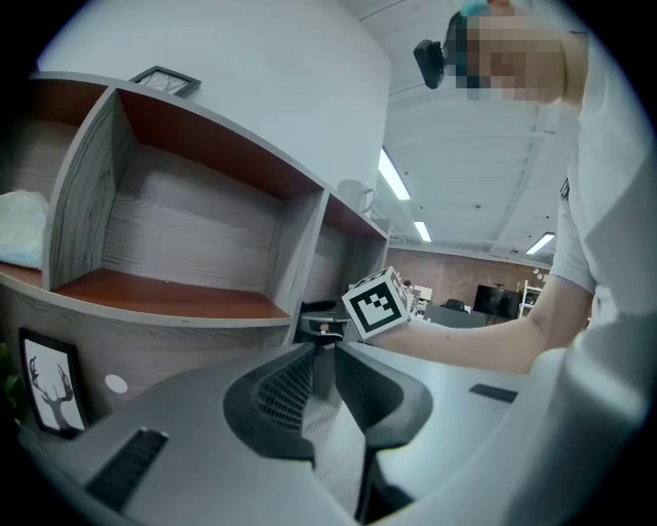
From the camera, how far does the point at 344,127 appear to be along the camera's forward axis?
1.317 ft

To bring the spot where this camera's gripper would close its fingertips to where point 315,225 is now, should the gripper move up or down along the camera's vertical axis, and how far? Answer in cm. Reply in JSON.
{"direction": "up", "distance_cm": 11.2}

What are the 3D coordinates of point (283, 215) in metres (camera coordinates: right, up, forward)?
(-0.093, 0.099, 0.296)

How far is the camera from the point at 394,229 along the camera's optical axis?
13.929 feet

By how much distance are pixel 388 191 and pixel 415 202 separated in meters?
0.632

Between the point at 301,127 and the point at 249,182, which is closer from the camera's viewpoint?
the point at 249,182

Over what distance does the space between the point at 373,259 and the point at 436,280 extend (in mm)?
4825

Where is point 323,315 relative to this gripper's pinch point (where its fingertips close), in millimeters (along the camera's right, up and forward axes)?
(-17, -26, 120)

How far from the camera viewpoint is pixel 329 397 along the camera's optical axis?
43.6 cm

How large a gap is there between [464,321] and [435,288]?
9.154ft

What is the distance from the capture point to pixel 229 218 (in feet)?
0.807

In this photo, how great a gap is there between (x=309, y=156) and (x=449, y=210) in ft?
11.089

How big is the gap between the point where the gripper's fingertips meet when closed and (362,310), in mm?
87

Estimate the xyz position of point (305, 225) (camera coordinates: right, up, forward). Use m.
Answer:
(-0.039, 0.063, 0.242)

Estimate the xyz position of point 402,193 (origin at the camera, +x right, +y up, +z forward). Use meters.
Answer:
(1.103, 1.073, 2.090)

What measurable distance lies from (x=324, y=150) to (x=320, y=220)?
0.919ft

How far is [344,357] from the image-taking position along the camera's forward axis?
9.4 centimetres

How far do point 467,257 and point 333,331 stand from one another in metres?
5.270

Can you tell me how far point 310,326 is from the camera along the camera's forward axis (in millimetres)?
230

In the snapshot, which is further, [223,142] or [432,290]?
[432,290]

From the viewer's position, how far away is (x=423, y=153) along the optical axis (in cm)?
155.4

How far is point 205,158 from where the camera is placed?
0.173 m

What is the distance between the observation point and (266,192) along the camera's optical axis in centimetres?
28.1

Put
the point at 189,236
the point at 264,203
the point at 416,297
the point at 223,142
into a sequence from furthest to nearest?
the point at 416,297 → the point at 264,203 → the point at 189,236 → the point at 223,142

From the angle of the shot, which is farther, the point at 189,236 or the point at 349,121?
the point at 349,121

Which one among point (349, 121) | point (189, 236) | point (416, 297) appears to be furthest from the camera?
point (416, 297)

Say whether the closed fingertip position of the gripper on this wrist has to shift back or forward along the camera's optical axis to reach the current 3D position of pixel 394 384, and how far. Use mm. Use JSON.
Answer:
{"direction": "back", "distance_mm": 53}
